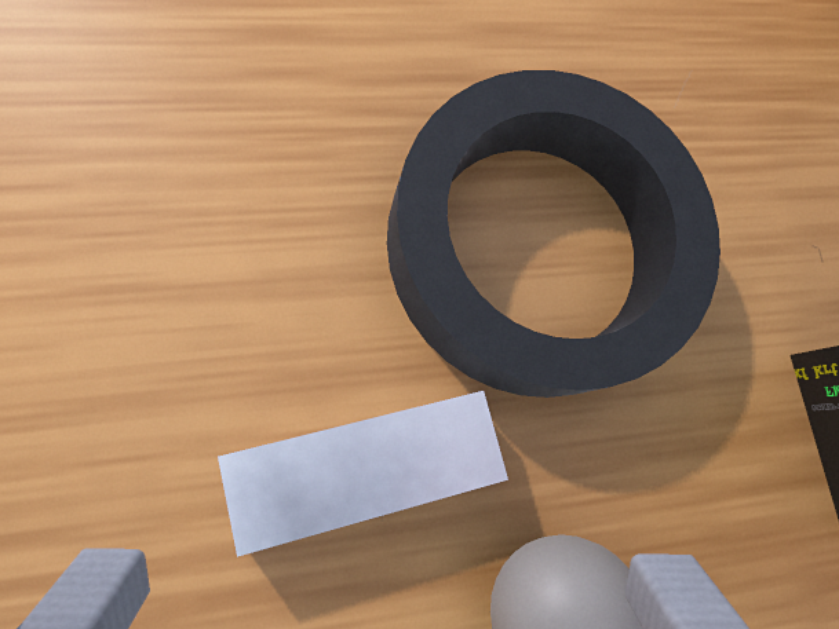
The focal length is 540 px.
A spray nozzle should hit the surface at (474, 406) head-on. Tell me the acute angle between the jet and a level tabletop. roughly 90°
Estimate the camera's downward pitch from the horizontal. roughly 72°
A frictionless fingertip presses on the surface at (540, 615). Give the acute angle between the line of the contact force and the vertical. roughly 47°
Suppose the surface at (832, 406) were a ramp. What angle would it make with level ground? roughly 90°
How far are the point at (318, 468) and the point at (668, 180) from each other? roughly 6 inches
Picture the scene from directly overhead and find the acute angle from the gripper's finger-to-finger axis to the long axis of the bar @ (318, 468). roughly 15°
